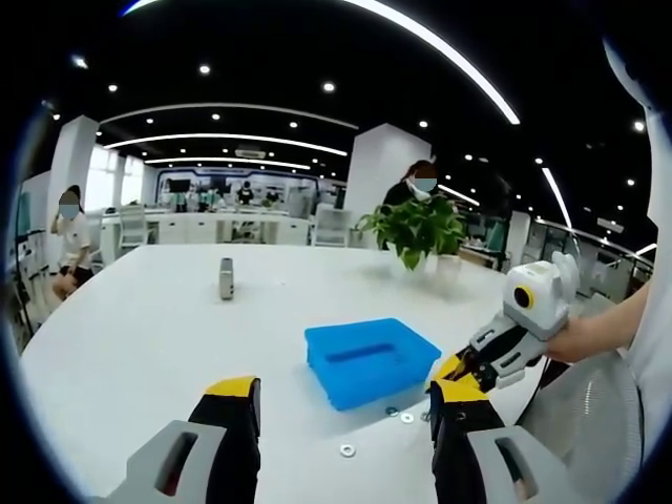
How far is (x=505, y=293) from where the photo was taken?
0.19 metres

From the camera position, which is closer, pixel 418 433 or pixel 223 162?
pixel 418 433

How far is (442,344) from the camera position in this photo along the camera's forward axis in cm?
40.1

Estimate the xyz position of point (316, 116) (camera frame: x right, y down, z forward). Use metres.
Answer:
(-0.537, -2.673, 3.034)

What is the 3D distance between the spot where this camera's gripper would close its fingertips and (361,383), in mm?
120

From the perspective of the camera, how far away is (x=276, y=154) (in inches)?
177.27

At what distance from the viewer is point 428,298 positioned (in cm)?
65.7

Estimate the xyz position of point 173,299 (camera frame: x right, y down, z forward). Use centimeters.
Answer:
(-39.3, 5.8, 38.3)

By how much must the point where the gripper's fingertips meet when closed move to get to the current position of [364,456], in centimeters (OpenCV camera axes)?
(1.3, 12.5, 5.1)

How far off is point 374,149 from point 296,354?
136.70 inches

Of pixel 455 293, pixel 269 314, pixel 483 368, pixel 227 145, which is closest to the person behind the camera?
pixel 483 368

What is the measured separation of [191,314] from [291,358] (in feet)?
0.76

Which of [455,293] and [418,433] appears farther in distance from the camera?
[455,293]

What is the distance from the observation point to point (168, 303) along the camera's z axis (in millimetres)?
360

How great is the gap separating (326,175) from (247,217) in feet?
9.27

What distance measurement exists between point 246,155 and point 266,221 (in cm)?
300.6

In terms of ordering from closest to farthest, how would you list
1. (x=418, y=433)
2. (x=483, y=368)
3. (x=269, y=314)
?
(x=483, y=368) → (x=418, y=433) → (x=269, y=314)

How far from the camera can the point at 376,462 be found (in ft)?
0.53

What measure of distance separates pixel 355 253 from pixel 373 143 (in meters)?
2.78

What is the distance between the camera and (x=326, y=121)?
3.23 meters

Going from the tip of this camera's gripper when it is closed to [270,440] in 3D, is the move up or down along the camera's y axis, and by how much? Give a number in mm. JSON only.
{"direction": "down", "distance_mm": 110}

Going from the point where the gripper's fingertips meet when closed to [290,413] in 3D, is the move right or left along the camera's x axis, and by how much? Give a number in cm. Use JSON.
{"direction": "left", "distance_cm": 6.9}

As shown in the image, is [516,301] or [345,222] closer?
[516,301]

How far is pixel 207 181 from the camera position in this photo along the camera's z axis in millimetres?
4261

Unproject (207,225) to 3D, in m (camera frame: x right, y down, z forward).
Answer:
(-1.626, -0.561, 2.141)

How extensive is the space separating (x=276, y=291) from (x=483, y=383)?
49.1 cm

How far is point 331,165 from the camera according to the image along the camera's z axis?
189.62 inches
